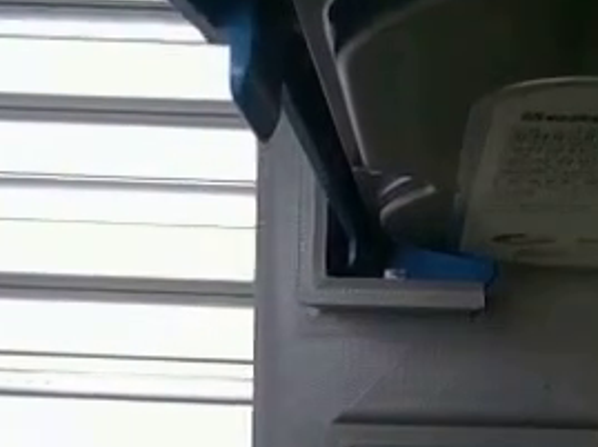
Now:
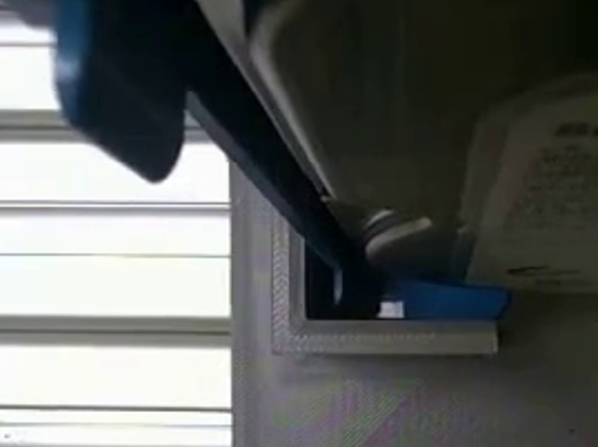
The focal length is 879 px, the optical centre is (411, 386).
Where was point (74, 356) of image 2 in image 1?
[115, 312]
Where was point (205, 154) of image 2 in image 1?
[229, 137]
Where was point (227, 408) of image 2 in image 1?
[249, 359]
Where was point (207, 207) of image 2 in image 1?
[233, 185]
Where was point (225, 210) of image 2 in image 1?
[250, 187]
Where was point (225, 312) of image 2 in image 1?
[248, 276]
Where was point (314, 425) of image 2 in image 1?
[324, 375]
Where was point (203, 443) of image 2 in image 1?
[226, 390]
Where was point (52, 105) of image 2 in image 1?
[102, 92]
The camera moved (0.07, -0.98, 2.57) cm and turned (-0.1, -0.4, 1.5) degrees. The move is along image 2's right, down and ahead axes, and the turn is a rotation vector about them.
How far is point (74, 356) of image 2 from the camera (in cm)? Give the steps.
Same point in image 1: (115, 312)
Lens distortion: small
Without the rotation = (115, 312) rotated by (0.1, 0.4, -1.5) degrees = (120, 318)
Shift in x = 120 - 74 = 46 px
Pixels from centre = 120 - 411 = -291 px
Depth = (focal length * move right - pixels from centre * move ahead) / shift = (879 * 0.07 - (-291) * 2.57) / 46 = (61.53 - (-747.87)) / 46 = 809.4 / 46 = 17.6 cm
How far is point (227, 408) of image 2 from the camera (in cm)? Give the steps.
Same point in image 1: (249, 359)
Lens distortion: small
Without the rotation = (249, 359) rotated by (0.1, 0.4, -1.5) degrees = (255, 362)
Shift in y = 362 - 408 = -46 px
Pixels from centre = 362 - 386 = -24 px
Depth = (focal length * move down - pixels from centre * move ahead) / shift = (879 * (-0.98) - (-24) * 2.57) / (-46) = (-861.42 - (-61.68)) / (-46) = -799.74 / (-46) = 17.4 cm
